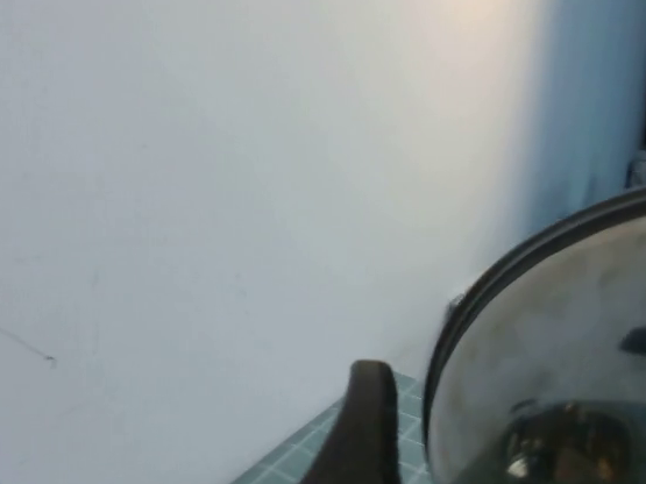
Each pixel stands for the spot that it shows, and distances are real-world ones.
The vector from the spot at (407,431) to the spot at (297,467) has a length of 197 mm.
As the crow flies, the spot at (11,406) to the spot at (234,483) is 268 mm.
Of the spot at (11,406) and the spot at (407,431), the one in front from the camera's view is the spot at (11,406).
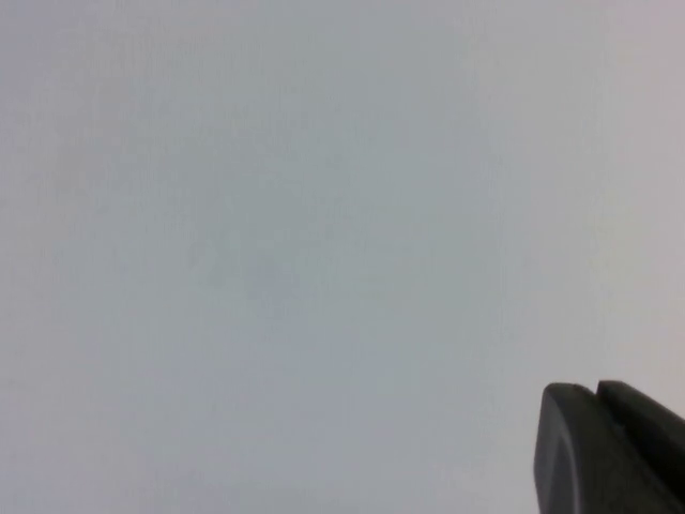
The vector from the spot at (598,446) to the spot at (606,484) has a length of 9 mm.
As the crow flies, the spot at (619,468) to the spot at (665,470) is 10 mm.
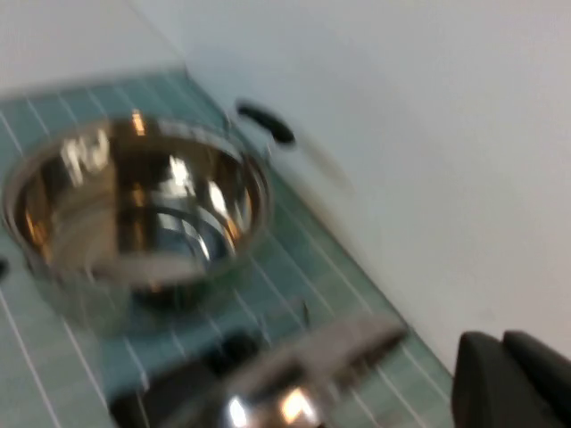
The vector from the spot at (183,270) to the spot at (280,257) has a length of 112 mm.
As the crow flies, the spot at (148,126) to the spot at (202,285) is 207 mm.
